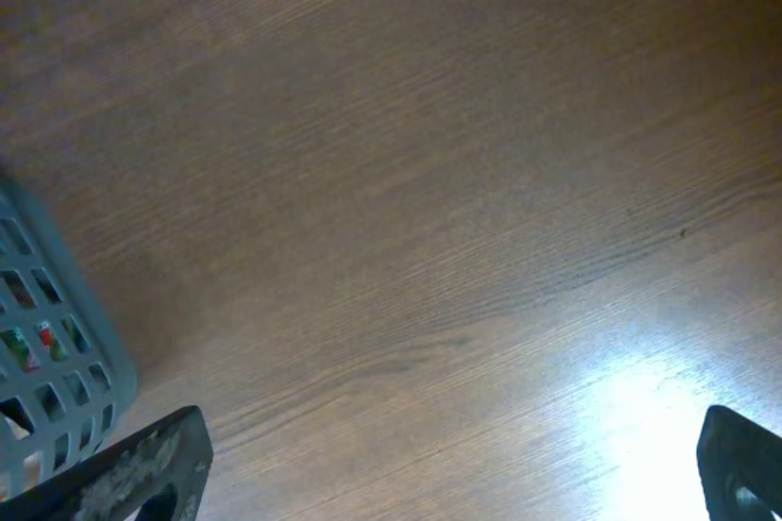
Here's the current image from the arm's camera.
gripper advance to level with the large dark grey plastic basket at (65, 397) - 14 centimeters
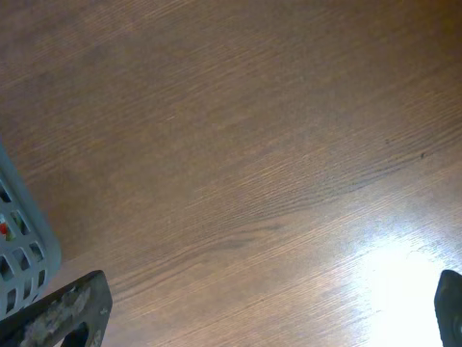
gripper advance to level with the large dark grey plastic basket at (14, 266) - 14 centimeters
